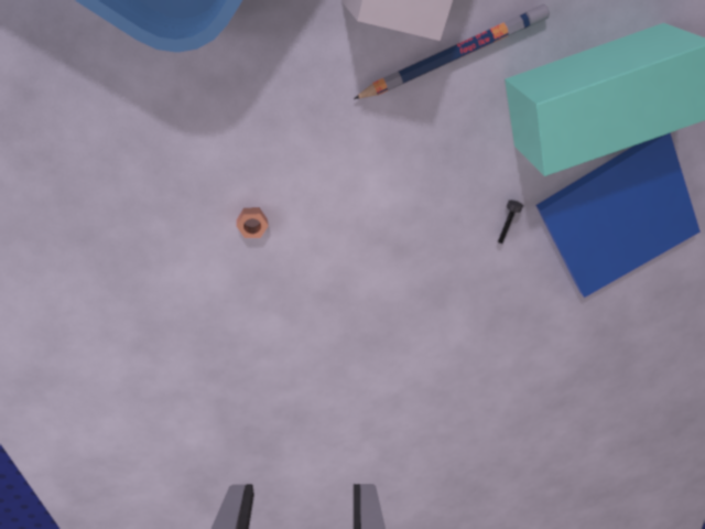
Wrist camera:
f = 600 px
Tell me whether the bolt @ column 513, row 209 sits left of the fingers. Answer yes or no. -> no
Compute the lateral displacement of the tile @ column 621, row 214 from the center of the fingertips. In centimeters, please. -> right: 22cm
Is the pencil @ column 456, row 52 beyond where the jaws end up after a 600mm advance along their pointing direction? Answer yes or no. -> no
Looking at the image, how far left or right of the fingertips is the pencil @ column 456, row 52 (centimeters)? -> right: 8cm
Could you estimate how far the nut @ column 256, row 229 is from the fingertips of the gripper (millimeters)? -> 302mm
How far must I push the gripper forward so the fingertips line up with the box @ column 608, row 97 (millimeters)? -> 272mm
